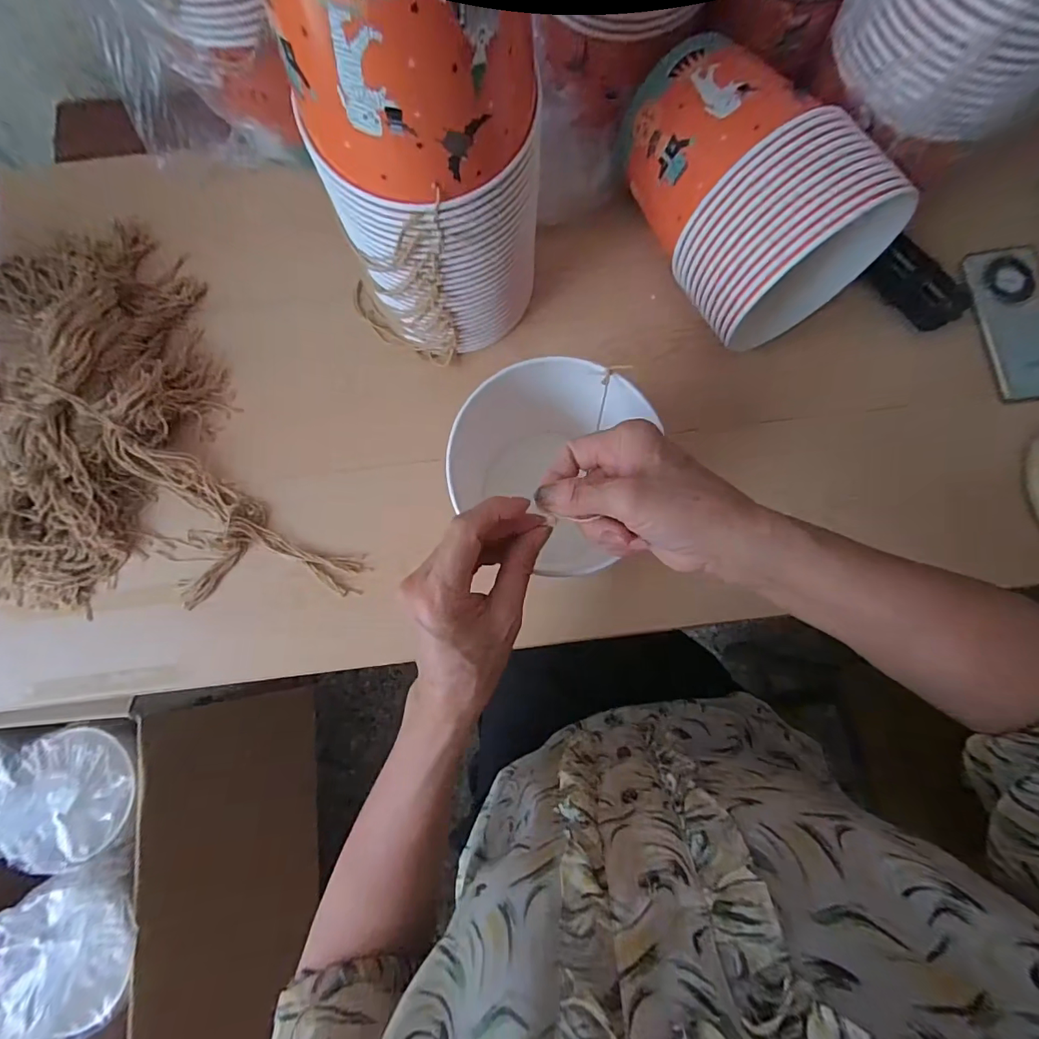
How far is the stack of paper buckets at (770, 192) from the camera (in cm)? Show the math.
Edge pixels: (652, 70), (843, 291)
Actual size ≈ 26.4 cm
Size in pixels = √((843 − 652)² + (291 − 70)²) = 292 px
Focal length ≈ 490 px
Depth = focal length × actual size ÷ size in pixels = 490 × 26.4 ÷ 292 = 44.3 cm
